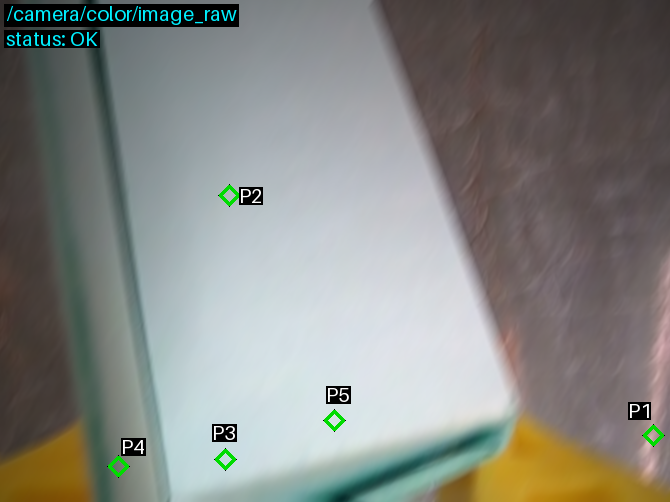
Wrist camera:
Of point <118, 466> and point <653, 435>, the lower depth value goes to point <118, 466>.
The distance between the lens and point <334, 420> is 6.7 centimeters.
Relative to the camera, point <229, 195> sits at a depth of 7.5 centimeters.
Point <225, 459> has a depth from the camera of 6.4 centimeters.
